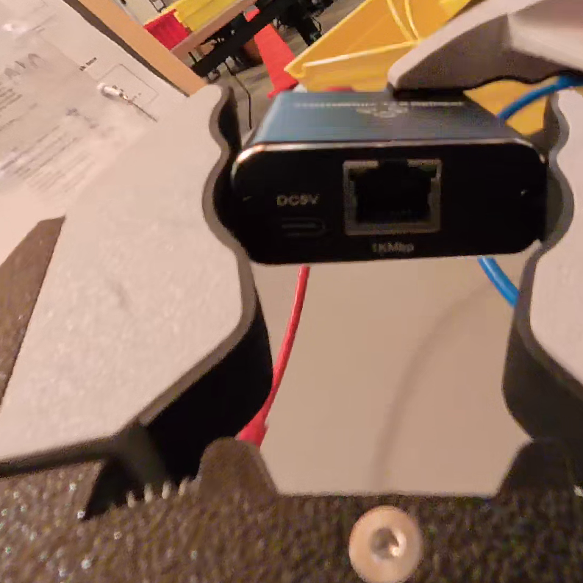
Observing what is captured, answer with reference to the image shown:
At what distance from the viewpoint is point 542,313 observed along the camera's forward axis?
0.07 metres

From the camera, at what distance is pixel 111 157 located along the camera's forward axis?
523 mm

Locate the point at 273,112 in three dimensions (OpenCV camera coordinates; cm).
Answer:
(-0.3, -3.6, 11.3)

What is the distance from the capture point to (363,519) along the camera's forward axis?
0.187ft

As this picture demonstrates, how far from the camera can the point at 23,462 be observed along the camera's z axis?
70 mm

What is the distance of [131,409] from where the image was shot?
0.236 ft

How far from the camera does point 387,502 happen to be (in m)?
0.06

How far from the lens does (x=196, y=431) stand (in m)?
0.08

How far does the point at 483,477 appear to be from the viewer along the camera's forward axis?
0.833ft

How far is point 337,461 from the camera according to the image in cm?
31.2
